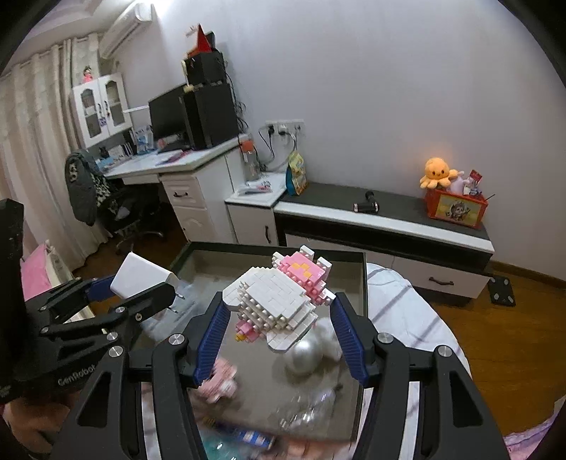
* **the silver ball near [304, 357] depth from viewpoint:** 7.7 inches
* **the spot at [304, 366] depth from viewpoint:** 7.7 inches
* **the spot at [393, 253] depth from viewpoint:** 36.6 inches
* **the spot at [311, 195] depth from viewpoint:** 46.3 inches
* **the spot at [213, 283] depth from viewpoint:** 13.5 inches
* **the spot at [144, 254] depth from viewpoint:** 63.9 inches
